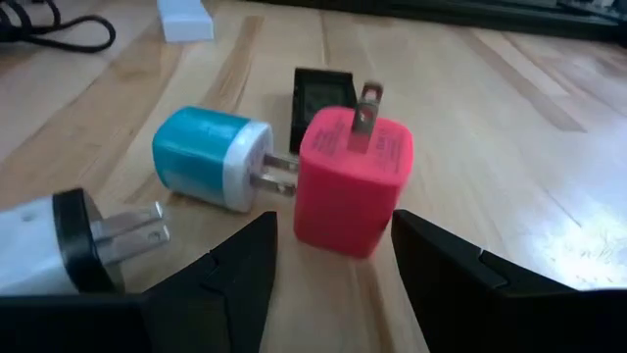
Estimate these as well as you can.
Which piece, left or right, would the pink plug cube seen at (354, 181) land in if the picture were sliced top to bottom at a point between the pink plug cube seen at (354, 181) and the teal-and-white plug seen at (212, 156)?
right

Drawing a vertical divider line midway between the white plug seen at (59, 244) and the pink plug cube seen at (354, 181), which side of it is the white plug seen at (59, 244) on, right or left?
left

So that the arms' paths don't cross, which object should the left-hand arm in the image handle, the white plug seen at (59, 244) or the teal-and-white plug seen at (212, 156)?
the white plug

